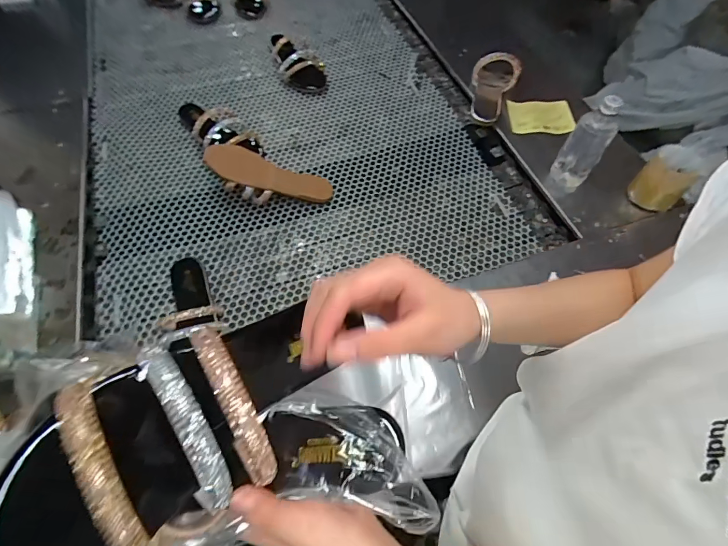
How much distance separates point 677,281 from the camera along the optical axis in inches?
10.21

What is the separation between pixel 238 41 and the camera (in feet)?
3.579

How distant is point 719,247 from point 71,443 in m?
0.371

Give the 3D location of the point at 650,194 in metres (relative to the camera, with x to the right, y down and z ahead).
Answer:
(0.530, -0.146, 0.728)

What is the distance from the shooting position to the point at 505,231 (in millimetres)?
765

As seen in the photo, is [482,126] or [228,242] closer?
[228,242]

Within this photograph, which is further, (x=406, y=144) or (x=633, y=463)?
(x=406, y=144)

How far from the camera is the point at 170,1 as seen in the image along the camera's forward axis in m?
1.177

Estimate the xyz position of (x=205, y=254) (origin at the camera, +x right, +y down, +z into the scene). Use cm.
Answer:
(-29.6, -3.5, 74.0)

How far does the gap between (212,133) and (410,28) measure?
24.69 inches

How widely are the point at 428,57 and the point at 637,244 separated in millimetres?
675

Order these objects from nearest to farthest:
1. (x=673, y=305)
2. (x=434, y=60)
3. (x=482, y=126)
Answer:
(x=673, y=305), (x=482, y=126), (x=434, y=60)

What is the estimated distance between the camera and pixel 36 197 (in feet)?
2.423

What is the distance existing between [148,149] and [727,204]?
3.146 feet

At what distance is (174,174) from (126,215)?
0.128m

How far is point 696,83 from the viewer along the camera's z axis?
1.545 m

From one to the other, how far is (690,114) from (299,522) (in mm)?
2071

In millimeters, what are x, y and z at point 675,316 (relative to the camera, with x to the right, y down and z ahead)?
(186, 26, 235)

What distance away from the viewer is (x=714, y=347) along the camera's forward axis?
0.201m

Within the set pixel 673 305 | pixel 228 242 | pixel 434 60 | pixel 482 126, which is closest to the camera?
pixel 673 305

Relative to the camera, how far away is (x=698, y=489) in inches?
6.93

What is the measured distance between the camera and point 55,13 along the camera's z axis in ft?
4.017

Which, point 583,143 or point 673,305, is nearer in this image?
point 673,305
